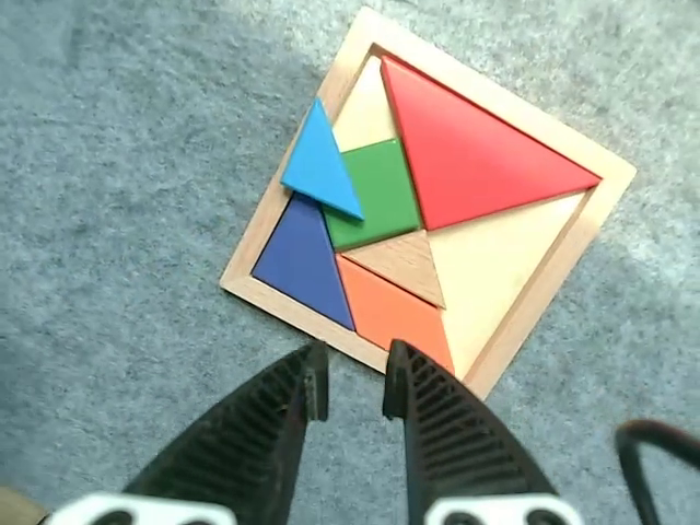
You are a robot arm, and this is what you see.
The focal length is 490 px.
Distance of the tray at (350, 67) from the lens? Estimated at 18.4 cm.
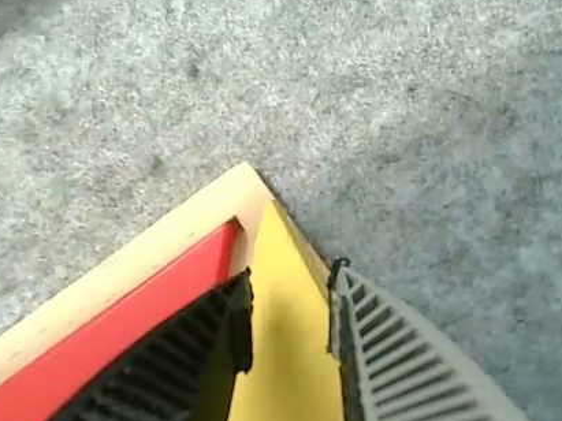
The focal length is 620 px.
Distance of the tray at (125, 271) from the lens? Estimated at 14.1 cm.
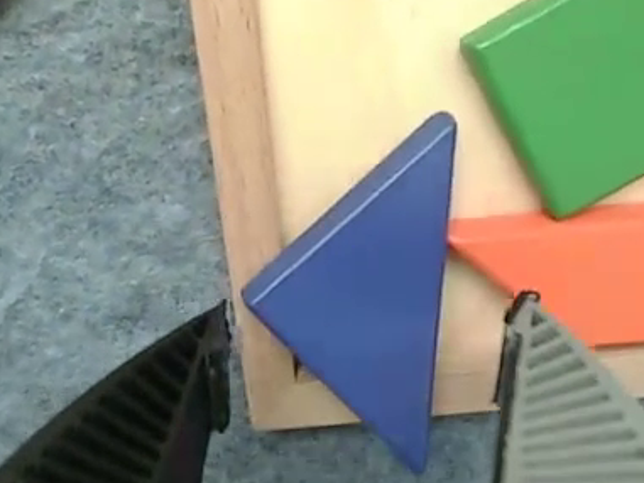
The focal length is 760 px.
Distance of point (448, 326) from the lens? Estimated at 14.9 cm.
